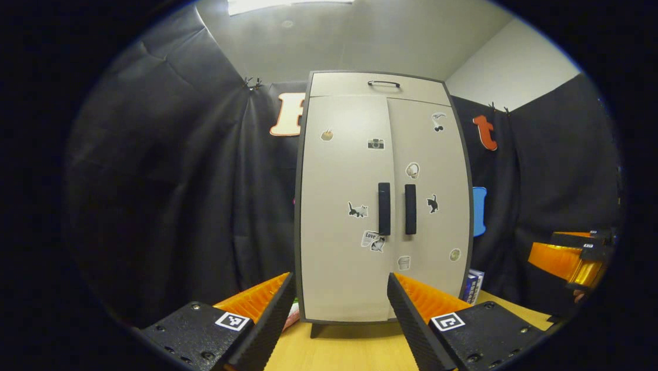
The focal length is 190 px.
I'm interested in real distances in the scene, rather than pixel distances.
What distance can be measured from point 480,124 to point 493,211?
2.296 ft

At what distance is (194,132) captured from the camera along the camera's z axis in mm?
553

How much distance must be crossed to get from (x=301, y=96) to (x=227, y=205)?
75.4 centimetres

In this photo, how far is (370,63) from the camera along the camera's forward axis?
1665 millimetres

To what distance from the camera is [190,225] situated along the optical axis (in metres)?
0.545

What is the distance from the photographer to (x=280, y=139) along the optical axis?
2.996ft

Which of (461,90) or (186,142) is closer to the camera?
(186,142)

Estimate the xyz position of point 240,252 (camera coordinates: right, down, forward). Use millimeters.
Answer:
(-421, 346, 758)

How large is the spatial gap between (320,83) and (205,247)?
83.6cm

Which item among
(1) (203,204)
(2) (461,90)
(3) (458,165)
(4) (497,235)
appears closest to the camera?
(3) (458,165)

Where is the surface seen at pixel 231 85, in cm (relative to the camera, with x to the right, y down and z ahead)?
(-50.1, -57.4, 72.9)

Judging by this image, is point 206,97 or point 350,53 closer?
point 206,97

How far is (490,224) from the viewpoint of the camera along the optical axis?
2.840ft

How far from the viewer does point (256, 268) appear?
79.9 cm

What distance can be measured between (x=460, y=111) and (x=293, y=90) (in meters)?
1.100

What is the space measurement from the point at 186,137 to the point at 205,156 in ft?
0.459

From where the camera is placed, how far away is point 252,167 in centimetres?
87.1

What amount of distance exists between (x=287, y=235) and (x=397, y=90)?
2.822 ft

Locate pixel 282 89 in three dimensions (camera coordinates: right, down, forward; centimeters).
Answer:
(-28.5, -65.0, 96.3)

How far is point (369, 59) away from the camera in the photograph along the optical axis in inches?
62.67

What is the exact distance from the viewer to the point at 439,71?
1.574 m

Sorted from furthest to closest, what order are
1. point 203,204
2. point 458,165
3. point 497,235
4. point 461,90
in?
point 461,90
point 497,235
point 203,204
point 458,165

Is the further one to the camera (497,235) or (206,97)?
(497,235)
